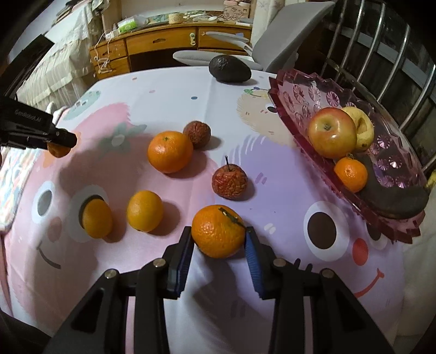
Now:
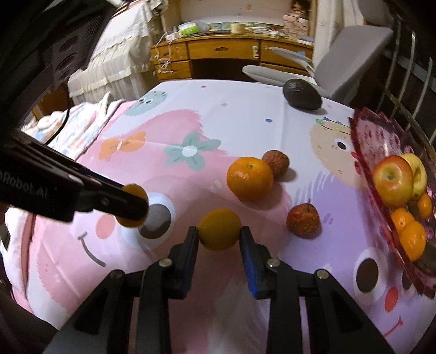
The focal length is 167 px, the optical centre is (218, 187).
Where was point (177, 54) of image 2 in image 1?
[116, 51]
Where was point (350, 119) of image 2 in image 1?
[271, 79]
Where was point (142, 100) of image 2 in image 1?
[78, 102]
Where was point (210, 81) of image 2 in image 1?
[141, 72]
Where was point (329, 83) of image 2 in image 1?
[265, 59]
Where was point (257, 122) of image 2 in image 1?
[182, 101]
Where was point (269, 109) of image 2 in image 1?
[195, 88]
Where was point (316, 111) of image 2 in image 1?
[245, 82]
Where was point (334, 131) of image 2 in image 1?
[265, 98]
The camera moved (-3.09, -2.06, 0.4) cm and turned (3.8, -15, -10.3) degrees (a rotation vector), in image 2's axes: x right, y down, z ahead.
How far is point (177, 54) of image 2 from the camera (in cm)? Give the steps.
Same point in image 1: (116, 51)
Lens distortion: too large to triangulate
Depth by eye ~ 88.6 cm
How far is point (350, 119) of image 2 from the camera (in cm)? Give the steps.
Same point in image 1: (271, 79)
Lens distortion: too large to triangulate
Depth by eye ~ 13.4 cm
